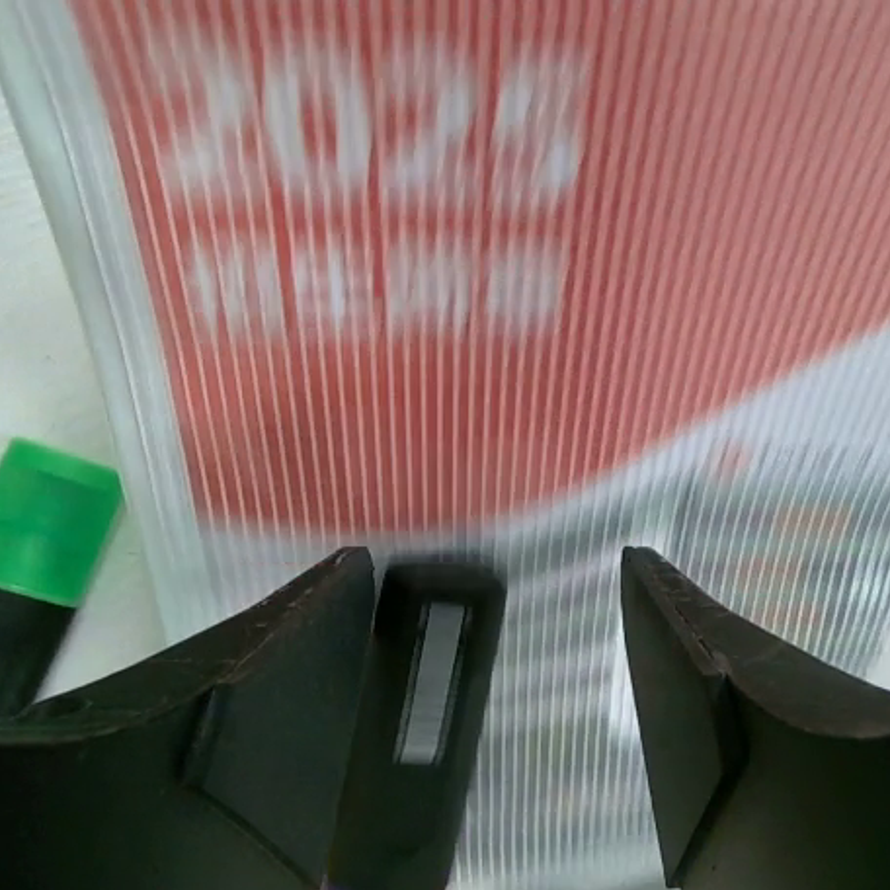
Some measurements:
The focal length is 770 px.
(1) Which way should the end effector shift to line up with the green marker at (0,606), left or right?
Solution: left
